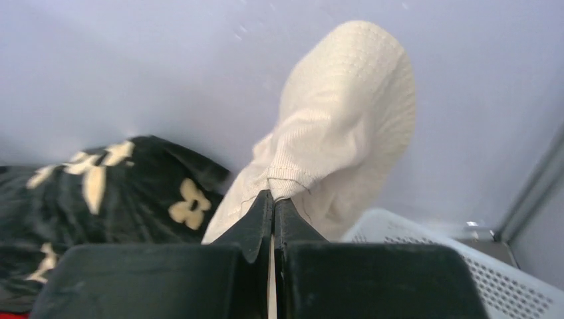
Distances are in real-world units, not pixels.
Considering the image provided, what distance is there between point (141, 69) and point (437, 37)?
1.414ft

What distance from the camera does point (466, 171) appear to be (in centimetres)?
49.3

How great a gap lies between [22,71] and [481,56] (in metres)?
0.721

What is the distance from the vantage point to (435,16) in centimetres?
33.7

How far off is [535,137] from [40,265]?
0.879 metres

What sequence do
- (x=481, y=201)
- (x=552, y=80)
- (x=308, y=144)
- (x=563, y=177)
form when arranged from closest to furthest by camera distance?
(x=308, y=144) → (x=552, y=80) → (x=563, y=177) → (x=481, y=201)

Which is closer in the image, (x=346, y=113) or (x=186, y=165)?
(x=346, y=113)

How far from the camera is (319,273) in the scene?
0.107ft

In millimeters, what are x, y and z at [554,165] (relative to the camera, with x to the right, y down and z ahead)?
(414, 3, 427)

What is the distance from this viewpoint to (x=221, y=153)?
0.568m

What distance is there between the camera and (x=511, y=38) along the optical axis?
33.9 centimetres

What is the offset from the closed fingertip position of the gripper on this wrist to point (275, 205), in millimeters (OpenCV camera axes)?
(2, 0, -29)

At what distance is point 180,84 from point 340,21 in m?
0.268

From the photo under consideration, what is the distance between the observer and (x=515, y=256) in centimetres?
56.0

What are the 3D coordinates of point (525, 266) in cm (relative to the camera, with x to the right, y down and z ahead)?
(46.5, 19.5, 53.4)

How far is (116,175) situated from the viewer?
48.7 centimetres

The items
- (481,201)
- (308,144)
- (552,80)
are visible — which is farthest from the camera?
(481,201)

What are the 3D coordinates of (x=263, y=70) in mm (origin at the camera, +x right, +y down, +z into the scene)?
(-23, -138, 426)

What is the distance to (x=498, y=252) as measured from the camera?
57.0cm

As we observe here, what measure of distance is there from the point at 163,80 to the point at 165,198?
0.207 meters

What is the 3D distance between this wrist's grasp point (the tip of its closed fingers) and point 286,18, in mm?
301

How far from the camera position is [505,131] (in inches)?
16.74

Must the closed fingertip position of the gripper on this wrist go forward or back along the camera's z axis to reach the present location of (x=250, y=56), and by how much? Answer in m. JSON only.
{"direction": "forward", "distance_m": 0.266}

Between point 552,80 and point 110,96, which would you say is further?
point 110,96

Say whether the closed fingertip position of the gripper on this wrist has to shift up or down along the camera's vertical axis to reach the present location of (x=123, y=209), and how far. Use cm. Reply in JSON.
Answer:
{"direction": "down", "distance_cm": 6.2}

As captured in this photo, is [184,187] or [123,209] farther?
[184,187]

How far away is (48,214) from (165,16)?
1.376 feet
